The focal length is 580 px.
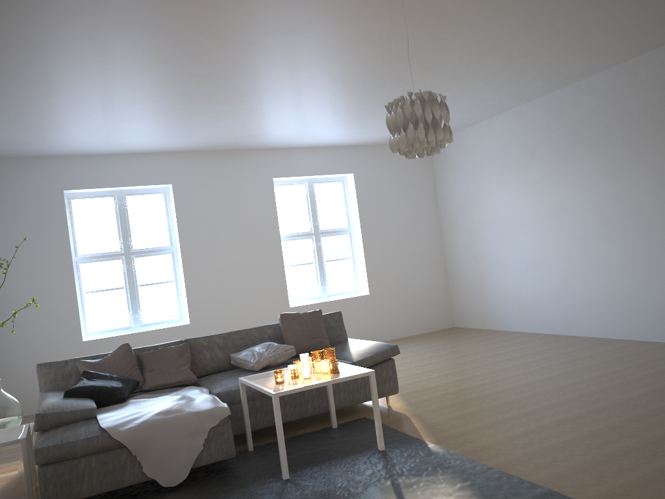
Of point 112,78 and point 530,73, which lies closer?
point 112,78

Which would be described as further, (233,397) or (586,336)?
(586,336)

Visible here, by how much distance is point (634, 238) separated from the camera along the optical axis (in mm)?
5811

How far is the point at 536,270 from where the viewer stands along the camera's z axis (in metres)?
7.05

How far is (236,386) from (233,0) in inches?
99.3

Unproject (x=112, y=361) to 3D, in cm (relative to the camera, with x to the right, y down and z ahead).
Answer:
(-167, 78, 437)

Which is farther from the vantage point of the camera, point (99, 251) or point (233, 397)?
point (99, 251)

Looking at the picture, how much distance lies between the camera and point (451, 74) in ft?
17.5

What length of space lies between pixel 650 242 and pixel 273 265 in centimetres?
432

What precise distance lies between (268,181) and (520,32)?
3.90 metres

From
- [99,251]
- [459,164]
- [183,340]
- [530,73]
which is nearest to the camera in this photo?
[183,340]

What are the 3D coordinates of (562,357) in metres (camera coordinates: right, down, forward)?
(2.23, 0.96, 5.60)

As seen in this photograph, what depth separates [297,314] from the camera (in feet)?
16.6

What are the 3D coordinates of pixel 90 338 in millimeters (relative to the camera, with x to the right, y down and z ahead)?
(-2814, 925, 6698)

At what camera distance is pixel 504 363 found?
565 centimetres

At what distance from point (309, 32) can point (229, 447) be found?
278 centimetres

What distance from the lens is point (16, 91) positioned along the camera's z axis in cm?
434

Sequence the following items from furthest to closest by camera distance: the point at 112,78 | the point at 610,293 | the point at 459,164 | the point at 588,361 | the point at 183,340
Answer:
1. the point at 459,164
2. the point at 610,293
3. the point at 588,361
4. the point at 183,340
5. the point at 112,78

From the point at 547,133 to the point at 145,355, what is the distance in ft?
16.4

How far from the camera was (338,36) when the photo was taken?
13.4ft

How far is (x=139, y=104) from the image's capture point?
16.5 ft

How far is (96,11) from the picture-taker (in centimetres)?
326

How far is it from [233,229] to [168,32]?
3.80m
